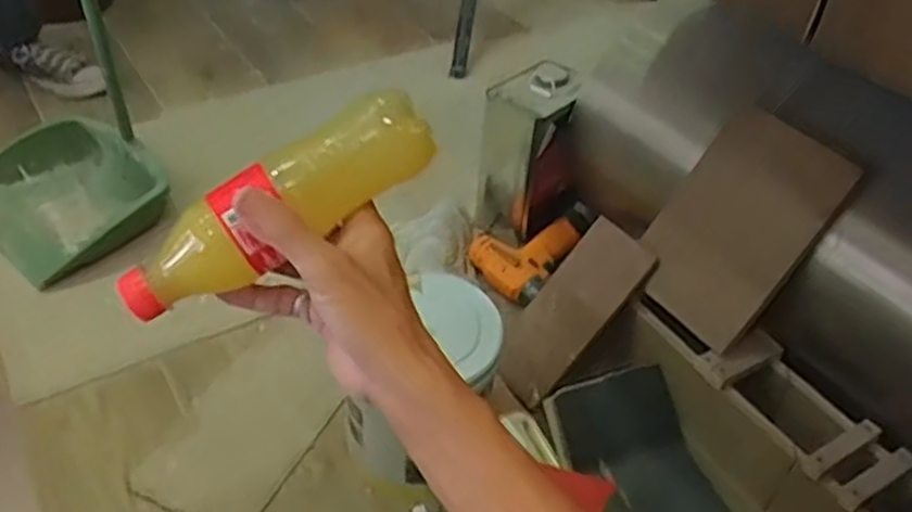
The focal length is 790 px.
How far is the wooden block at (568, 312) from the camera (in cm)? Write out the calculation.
Opposite edges: (633, 239), (510, 388)
Real span ≈ 24.5 cm
Span in pixels = sqrt((633 - 510)^2 + (388 - 239)^2) = 193 px
Distance = focal length * real span / span in pixels = 790 * 24.5 / 193 = 100.3 cm
